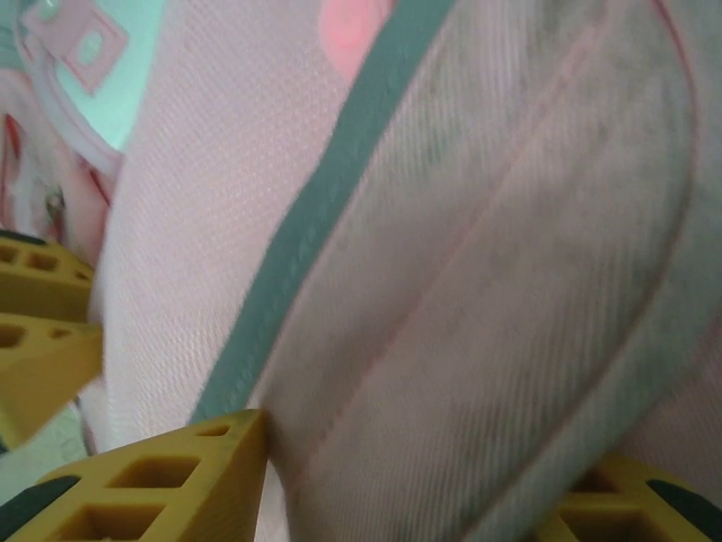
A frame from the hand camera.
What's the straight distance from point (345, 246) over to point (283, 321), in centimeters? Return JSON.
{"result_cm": 2.2}
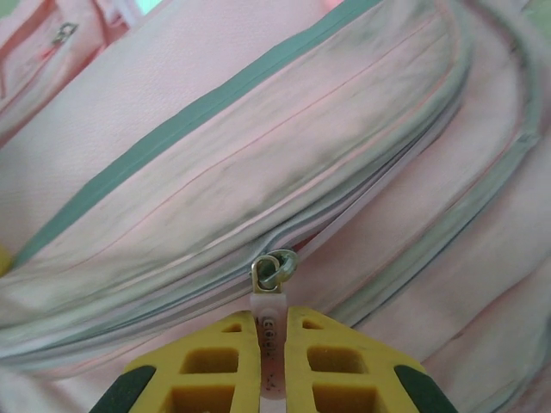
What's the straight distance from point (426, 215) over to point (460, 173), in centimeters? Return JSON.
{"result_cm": 2.0}
